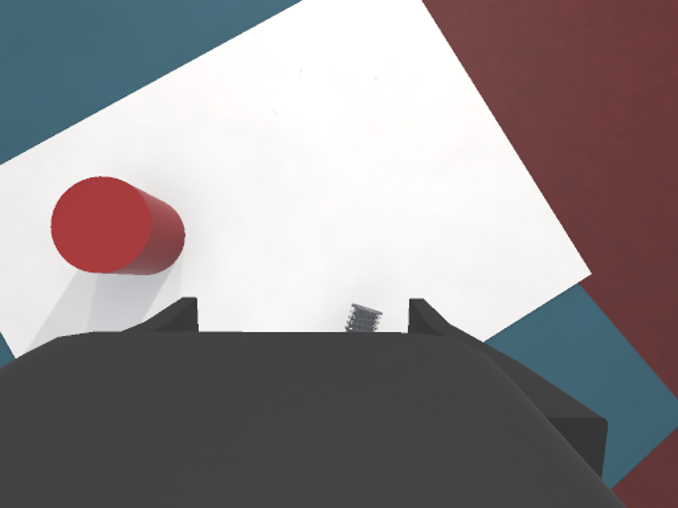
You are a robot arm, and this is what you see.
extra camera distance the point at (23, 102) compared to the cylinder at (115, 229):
5.9 cm
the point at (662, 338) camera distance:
100.5 cm
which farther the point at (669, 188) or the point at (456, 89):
the point at (669, 188)
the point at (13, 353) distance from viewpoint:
26.7 cm
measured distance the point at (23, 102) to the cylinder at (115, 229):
13.6 cm
